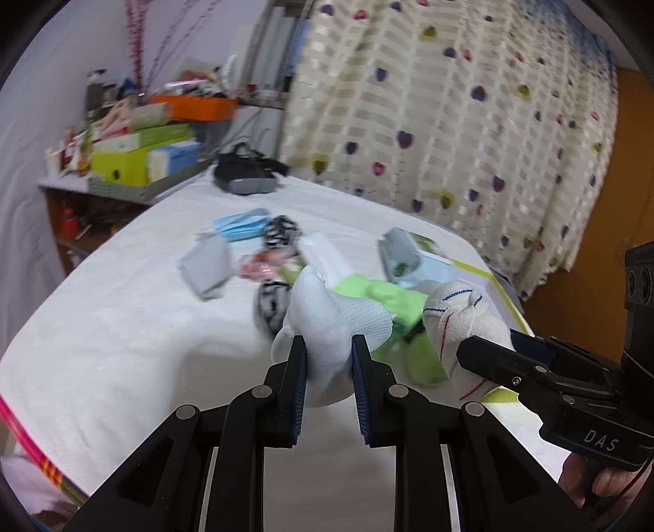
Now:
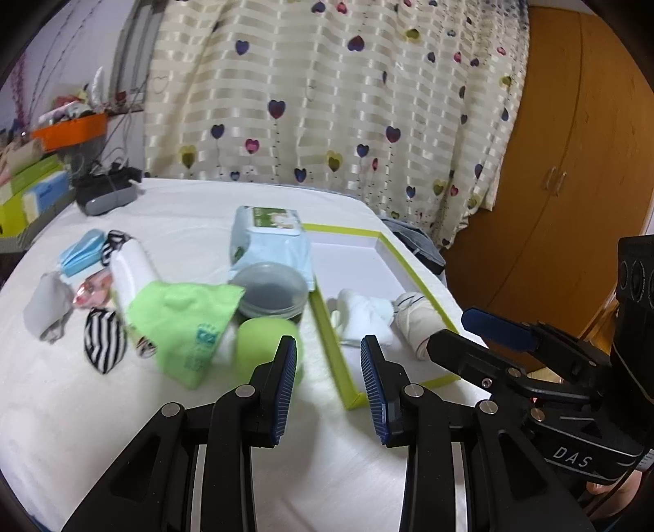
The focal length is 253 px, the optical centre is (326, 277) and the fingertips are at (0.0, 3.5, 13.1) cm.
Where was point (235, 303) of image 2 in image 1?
[422, 307]
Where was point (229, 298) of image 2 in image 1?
[419, 302]
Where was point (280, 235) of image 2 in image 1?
[439, 262]
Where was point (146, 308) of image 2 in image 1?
[352, 295]
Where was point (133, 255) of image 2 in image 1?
[327, 246]
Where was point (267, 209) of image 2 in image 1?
[417, 236]
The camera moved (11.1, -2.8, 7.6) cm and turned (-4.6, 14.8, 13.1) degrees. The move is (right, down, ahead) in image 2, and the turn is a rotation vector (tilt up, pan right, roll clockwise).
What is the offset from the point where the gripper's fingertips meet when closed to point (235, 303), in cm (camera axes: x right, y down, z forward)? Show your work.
Same point in image 1: (422, 307)
Lens distortion: too large to triangulate
Estimated depth: about 19.0 cm
Right of the camera: about -7.2 cm
Down from the camera: about 2.0 cm
Offset = (right, down, depth) - fingertips = (-7.2, 2.0, 19.0) - (0.0, 3.5, 13.1) = (-7.2, -1.5, 5.9) cm
Would closing now pinch that exact spot? no
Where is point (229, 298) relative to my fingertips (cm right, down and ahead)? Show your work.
Same point in image 1: (419, 302)
Lens distortion: too large to triangulate
Estimated depth: about 19.0 cm
Right of the camera: about -7.8 cm
Down from the camera: about 1.6 cm
Offset = (right, down, depth) - fingertips = (-7.8, 1.6, 19.0) - (0.0, 3.5, 13.1) = (-7.8, -1.9, 5.9) cm
Would closing now pinch that exact spot? no
